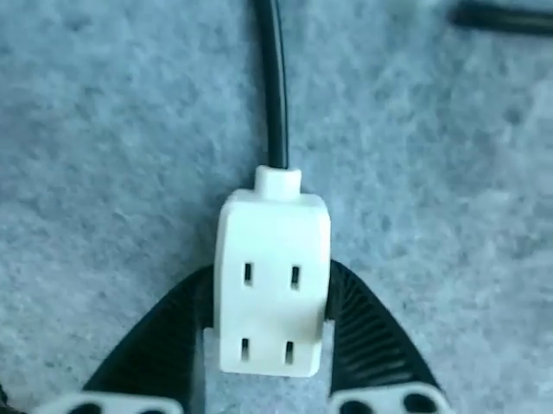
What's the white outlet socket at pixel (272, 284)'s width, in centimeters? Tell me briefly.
For the white outlet socket at pixel (272, 284), the width is 3.0cm.
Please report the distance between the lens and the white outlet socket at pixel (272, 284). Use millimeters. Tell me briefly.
The white outlet socket at pixel (272, 284) lies at roughly 101mm from the camera.
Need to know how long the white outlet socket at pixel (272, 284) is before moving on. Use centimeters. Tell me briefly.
Measured along its longest side, the white outlet socket at pixel (272, 284) is about 5.8cm.
